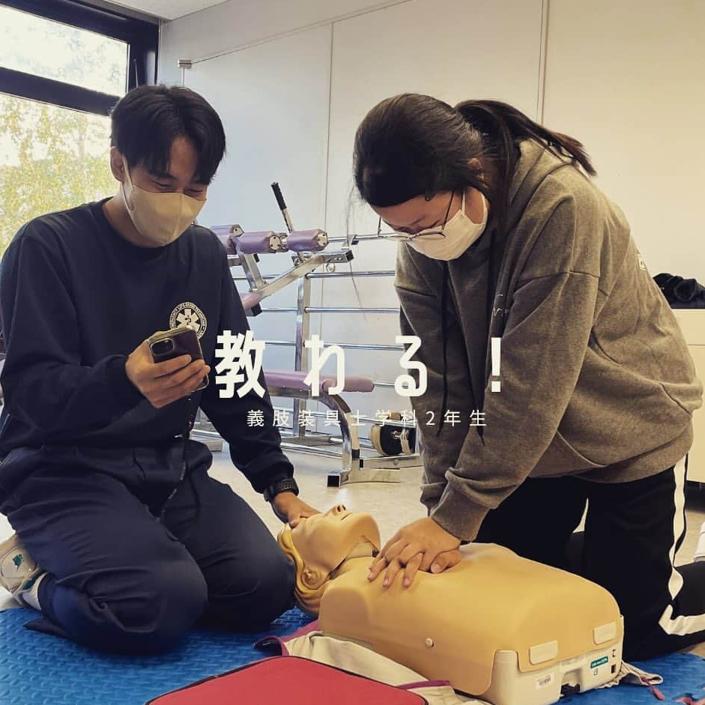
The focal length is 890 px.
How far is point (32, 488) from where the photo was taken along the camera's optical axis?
1.74 metres

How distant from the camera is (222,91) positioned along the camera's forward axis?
6.04 meters

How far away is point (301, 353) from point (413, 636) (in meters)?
3.41

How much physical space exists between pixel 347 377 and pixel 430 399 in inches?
93.1

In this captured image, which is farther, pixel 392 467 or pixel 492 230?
pixel 392 467

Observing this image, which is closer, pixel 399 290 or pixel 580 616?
pixel 580 616

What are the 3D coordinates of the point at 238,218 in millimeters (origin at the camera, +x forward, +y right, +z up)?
(5966, -764, 900)

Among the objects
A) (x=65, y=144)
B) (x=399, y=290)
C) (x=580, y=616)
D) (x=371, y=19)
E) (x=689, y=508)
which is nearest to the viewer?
(x=580, y=616)

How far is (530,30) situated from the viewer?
440 centimetres

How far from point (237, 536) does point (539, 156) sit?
0.96m

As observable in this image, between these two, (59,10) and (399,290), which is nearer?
(399,290)

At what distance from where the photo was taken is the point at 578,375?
4.88 feet

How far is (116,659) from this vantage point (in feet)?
5.21

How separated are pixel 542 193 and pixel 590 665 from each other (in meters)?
0.79

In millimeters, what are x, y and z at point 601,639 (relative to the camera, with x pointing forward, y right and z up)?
(1487, 419, -482)

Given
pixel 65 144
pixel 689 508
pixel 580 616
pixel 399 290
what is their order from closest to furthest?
pixel 580 616, pixel 399 290, pixel 689 508, pixel 65 144

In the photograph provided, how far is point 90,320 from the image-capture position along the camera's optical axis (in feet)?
5.76

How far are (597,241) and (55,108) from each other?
18.0ft

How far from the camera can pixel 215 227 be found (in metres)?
4.89

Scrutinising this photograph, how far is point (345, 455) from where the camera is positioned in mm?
3869

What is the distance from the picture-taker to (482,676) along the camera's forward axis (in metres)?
1.36

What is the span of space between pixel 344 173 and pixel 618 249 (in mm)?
3898

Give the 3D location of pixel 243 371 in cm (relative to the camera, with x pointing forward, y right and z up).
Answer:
(198, -24, -4)
